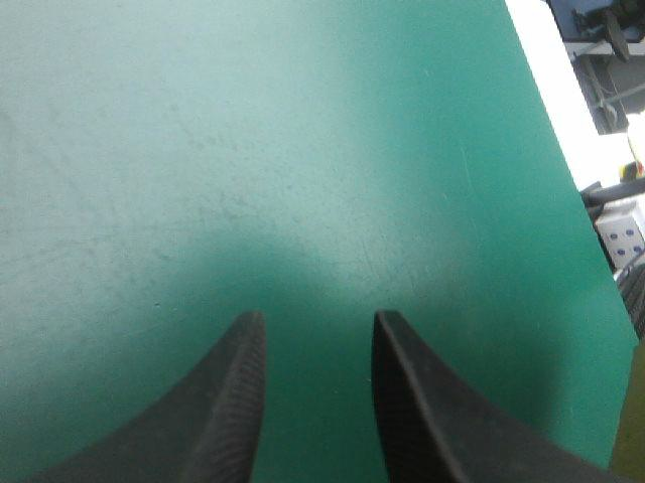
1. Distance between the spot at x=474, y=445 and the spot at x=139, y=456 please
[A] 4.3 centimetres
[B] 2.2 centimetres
A
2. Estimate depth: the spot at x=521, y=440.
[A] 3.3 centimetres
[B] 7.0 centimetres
B
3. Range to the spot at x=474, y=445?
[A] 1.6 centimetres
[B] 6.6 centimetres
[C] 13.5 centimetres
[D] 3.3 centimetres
B
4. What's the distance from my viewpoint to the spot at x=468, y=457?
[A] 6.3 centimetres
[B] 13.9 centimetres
A
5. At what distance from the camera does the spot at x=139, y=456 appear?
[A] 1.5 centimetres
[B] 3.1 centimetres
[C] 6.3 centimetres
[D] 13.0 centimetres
C
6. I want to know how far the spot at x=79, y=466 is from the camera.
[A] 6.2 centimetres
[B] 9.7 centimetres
A
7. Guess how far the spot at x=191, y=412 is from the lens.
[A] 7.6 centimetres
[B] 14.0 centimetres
A
